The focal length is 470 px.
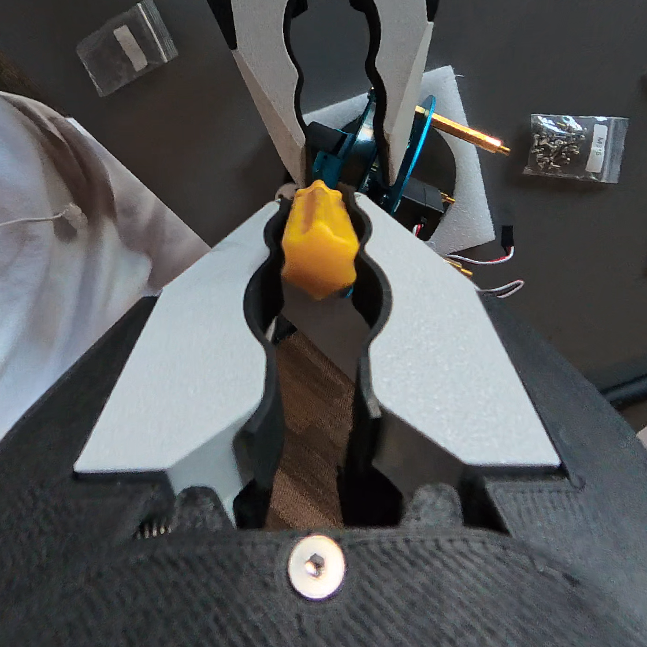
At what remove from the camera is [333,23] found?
0.266 metres

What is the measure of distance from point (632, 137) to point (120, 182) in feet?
1.170

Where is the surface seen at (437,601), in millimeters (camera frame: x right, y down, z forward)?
(12, 27, 53)

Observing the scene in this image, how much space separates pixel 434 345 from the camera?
8.5 cm

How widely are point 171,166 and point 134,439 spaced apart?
0.926 feet

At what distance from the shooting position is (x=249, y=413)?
7.5 cm

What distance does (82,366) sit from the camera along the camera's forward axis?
0.082 meters

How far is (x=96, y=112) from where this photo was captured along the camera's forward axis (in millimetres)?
299

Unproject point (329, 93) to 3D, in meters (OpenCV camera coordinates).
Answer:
(0.004, -0.153, 0.283)

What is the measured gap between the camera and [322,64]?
27.7 cm

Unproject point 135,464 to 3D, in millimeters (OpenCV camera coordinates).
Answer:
(-26, 18, 69)

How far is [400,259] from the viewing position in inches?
4.09

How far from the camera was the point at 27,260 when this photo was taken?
28.7cm

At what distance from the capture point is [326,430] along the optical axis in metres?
1.704
